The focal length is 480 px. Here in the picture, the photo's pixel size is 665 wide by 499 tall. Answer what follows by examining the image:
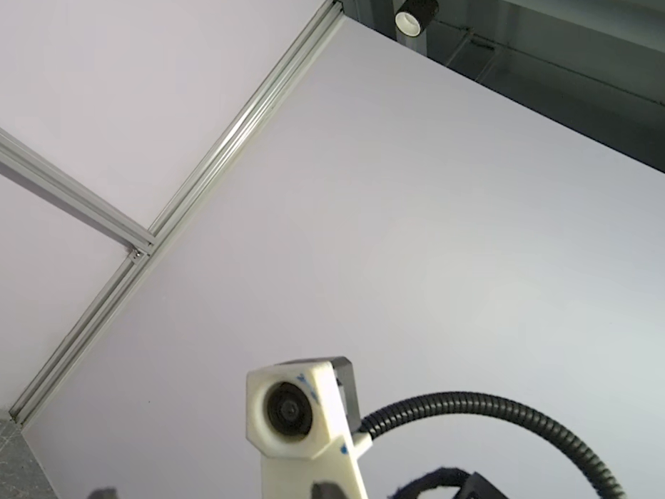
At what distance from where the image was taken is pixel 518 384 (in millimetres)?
736

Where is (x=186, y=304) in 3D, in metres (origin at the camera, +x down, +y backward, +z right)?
(0.093, -0.829, -0.263)

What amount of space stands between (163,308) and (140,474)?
26.2cm

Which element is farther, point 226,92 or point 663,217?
point 226,92

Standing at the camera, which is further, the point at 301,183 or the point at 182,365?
the point at 301,183

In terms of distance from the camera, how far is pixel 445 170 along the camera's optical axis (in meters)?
0.841

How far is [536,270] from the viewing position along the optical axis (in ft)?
2.551

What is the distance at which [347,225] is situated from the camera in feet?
2.741

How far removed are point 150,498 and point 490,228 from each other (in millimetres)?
658

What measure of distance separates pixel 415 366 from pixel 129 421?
1.555 ft

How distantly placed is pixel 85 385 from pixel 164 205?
34.6cm

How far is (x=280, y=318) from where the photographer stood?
2.632ft

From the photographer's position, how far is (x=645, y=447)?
701 millimetres

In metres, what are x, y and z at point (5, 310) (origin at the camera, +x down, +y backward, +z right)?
(0.093, -0.670, -0.522)

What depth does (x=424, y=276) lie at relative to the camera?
794mm

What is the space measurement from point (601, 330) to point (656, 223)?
0.156m

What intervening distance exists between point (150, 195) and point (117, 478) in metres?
0.456

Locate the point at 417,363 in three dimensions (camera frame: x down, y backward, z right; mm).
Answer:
(155, -757, 111)

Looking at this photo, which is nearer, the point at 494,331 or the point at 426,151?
the point at 494,331

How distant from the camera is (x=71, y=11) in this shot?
20.15 inches

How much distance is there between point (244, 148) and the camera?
2.981ft
